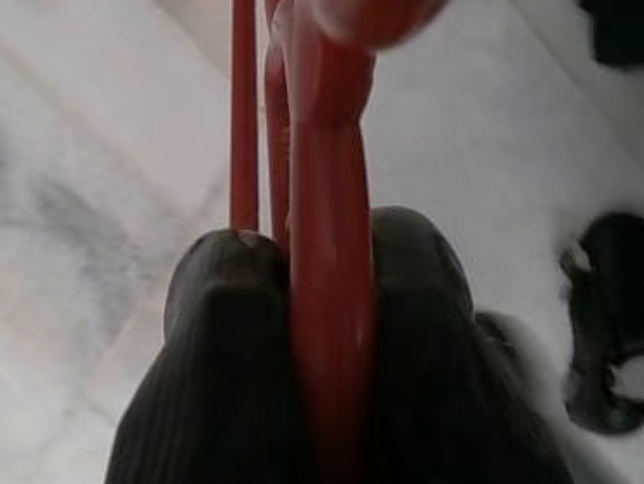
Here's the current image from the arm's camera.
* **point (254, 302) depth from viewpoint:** 68 mm.
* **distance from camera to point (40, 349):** 609 mm.
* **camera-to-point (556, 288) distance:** 637 mm.
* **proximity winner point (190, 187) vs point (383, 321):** Point (383, 321).
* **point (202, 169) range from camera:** 599 mm.
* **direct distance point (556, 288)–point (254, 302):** 608 mm.
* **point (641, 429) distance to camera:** 662 mm.
